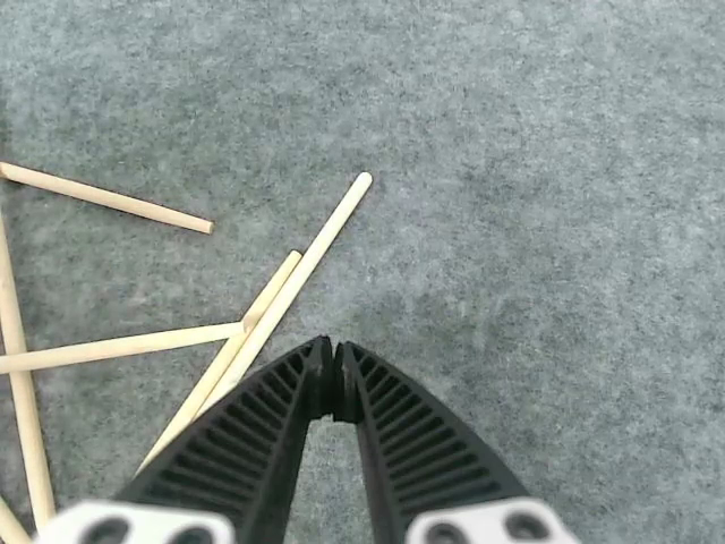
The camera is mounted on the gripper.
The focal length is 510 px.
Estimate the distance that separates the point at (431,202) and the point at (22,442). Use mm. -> ~159 millimeters.
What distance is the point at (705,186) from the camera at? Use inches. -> ~7.7 inches.
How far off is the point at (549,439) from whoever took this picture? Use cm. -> ~16.5 centimeters.
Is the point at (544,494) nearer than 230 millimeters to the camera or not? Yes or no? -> Yes.
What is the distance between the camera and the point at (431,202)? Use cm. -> ~19.4 centimeters.
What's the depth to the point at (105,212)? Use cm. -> ~19.3 centimeters.
